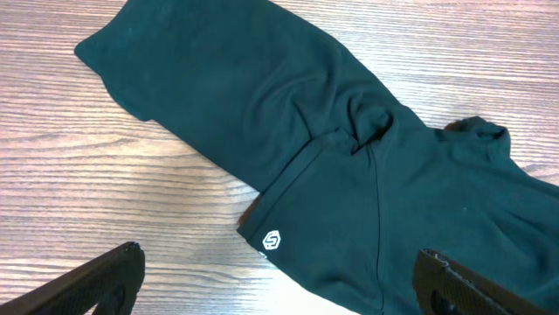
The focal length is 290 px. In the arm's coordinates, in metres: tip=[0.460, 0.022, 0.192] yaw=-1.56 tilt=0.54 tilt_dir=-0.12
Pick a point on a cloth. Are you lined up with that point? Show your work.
Cloth: at (262, 96)
Where the gripper would land: (264, 206)
Offset right in the picture: about -0.004 m
Offset up in the picture: about 0.113 m
Picture right, in the arm's axes = (cos(yaw), sin(yaw)) = (cos(-1.56), sin(-1.56)) = (0.011, -1.000)
Picture up, in the arm's axes = (-sin(yaw), cos(yaw)) = (1.000, 0.011)
Move = offset right * picture right + offset up * picture up = -0.004 * (0.011, -1.000) + 0.113 * (1.000, 0.011) = (0.113, 0.005) m
Goal = tip + move = (0.460, 0.022) + (0.113, 0.005) = (0.573, 0.027) m
Length of the move = sqrt(0.113^2 + 0.005^2) = 0.113 m
Lined up (within 0.02 m)? 0.113 >= 0.02, so no
